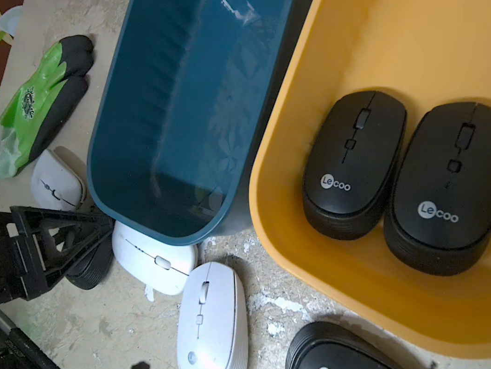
Q: If the black mouse located at 348,172 were slid to the matte white mouse located at 212,325, which way would it move in the image, down or up?
A: down
Q: When the black mouse located at 348,172 is moved to the matte white mouse located at 212,325, does it go right or left in the photo?
A: left
Q: Can you confirm whether the black mouse located at 348,172 is wider than 92 mm? Yes or no?
A: no
